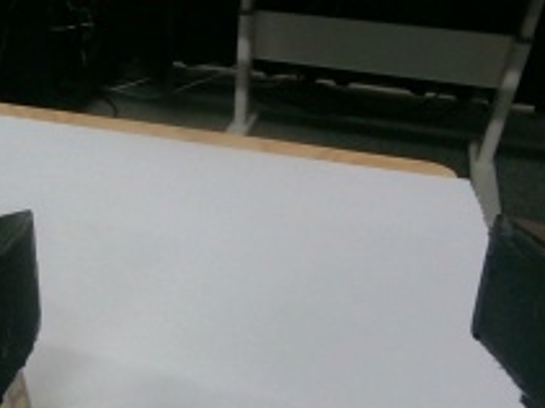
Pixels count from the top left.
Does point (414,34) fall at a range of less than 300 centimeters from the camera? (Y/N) Y
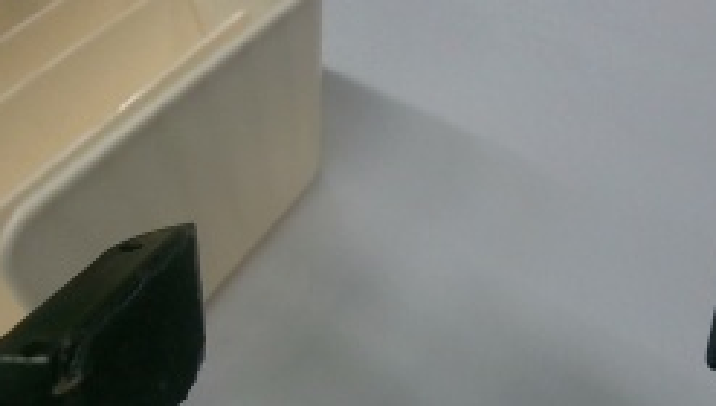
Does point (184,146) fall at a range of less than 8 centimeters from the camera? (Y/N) N
